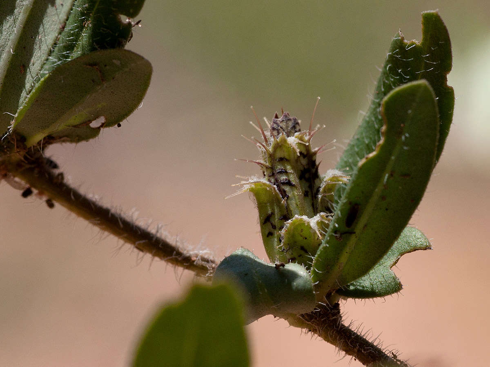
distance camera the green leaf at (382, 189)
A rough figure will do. 2 inches.
